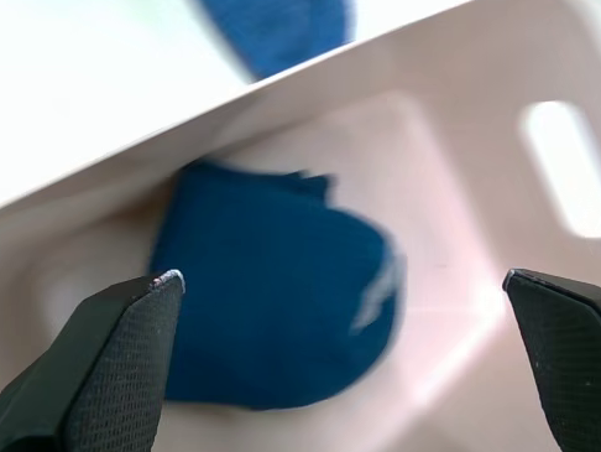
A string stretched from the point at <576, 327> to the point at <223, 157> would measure 157 mm.
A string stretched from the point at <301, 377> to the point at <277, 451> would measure 42 mm.
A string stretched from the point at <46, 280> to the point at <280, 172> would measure 101 mm.
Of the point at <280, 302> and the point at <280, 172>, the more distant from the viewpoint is the point at <280, 172>.
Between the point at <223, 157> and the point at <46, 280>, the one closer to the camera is the point at <46, 280>.
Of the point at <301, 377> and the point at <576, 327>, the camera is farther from the point at <301, 377>.
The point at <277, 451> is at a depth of 201 mm.
